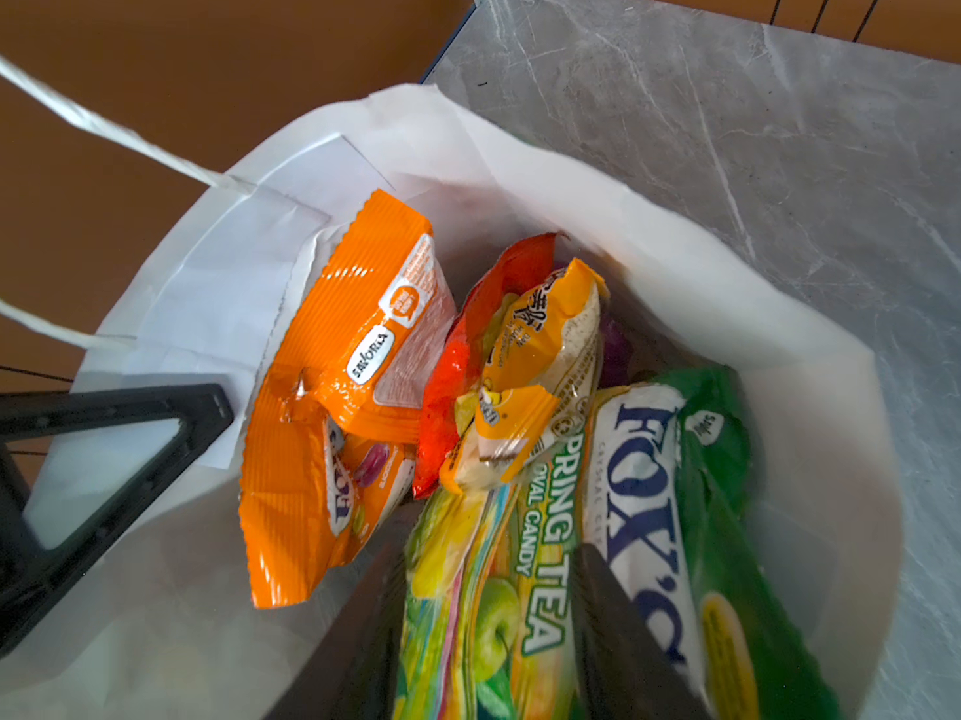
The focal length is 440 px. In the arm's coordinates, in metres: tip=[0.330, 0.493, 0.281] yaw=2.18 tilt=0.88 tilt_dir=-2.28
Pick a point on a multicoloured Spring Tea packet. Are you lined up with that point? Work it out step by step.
Multicoloured Spring Tea packet: at (485, 614)
Where the gripper would land if lowered straight down: (526, 554)
Error right in the image ≈ -0.013 m
Error up in the image ≈ -0.014 m
Image right, in the arm's axes = (cos(yaw), sin(yaw)) = (cos(2.18), sin(2.18)) = (-0.572, 0.820)
Image up, in the arm's axes = (-sin(yaw), cos(yaw)) = (-0.820, -0.572)
Move = error right × image right + error up × image up = -0.013 × (-0.572, 0.820) + (-0.014) × (-0.820, -0.572) = (0.019, -0.003) m
Goal = tip + move = (0.330, 0.493) + (0.019, -0.003) = (0.349, 0.490) m
Distance to move = √(0.019² + (-0.003)²) = 0.019 m
Lined up (within 0.02 m)? 0.019 < 0.02, so yes
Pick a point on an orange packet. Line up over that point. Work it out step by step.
Orange packet: at (342, 343)
Where the gripper would land if lowered straight down: (526, 554)
Error right in the image ≈ -0.060 m
Error up in the image ≈ 0.060 m
Image right, in the arm's axes = (cos(yaw), sin(yaw)) = (cos(2.18), sin(2.18)) = (-0.572, 0.820)
Image up, in the arm's axes = (-sin(yaw), cos(yaw)) = (-0.820, -0.572)
Move = error right × image right + error up × image up = -0.060 × (-0.572, 0.820) + 0.060 × (-0.820, -0.572) = (-0.015, -0.084) m
Goal = tip + move = (0.330, 0.493) + (-0.015, -0.084) = (0.315, 0.409) m
Distance to move = √((-0.015)² + (-0.084)²) = 0.085 m
Lined up before moving (within 0.02 m)? 0.085 ≥ 0.02, so no
